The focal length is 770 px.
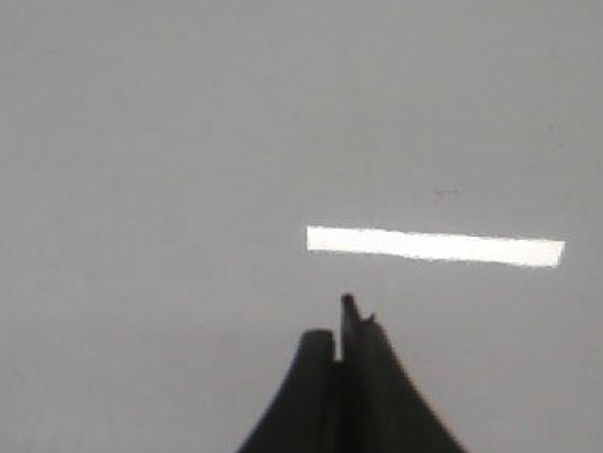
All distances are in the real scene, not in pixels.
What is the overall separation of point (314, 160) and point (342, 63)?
0.045m

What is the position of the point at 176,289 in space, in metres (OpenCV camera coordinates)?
(-0.053, 0.026, 0.334)

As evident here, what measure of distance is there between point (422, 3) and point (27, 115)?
0.182 metres

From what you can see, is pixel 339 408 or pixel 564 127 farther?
pixel 564 127

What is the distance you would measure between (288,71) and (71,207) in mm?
112

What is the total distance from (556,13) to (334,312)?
0.531 ft

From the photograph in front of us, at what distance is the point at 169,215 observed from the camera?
33.7cm

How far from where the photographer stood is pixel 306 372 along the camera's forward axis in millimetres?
98

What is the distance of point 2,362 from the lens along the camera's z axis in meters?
0.337

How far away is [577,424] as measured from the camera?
1.029 feet

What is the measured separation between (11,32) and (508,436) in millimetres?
277

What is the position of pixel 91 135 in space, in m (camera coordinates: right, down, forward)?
(-0.092, -0.040, 0.343)

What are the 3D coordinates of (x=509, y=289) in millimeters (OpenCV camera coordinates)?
(87, 26, 320)

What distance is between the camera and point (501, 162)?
0.326 m

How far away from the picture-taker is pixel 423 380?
1.054 feet

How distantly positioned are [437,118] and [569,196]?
0.064 metres

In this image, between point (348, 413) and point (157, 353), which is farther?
point (157, 353)

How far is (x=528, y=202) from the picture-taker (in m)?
0.323

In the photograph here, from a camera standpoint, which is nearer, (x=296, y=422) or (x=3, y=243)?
(x=296, y=422)

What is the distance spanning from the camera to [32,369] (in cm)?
33.6

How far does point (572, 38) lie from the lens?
0.327 meters
